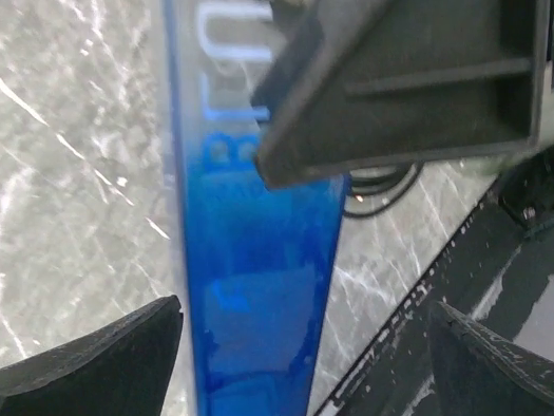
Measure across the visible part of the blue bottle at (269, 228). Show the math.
Physical size: about 5.9 cm
Opposite edges: (183, 240), (340, 220)
Size in the image = sqrt((340 - 183)^2 + (240 - 220)^2) = 158 px
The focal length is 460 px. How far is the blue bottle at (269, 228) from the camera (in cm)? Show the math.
Depth = focal length * physical size / size in the image = 460 * 5.9 / 158 = 17.2 cm
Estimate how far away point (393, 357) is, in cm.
42.3
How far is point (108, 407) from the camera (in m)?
0.10
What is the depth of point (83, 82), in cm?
38.8
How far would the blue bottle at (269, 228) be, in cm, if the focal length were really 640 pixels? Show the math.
Depth = focal length * physical size / size in the image = 640 * 5.9 / 158 = 23.9 cm
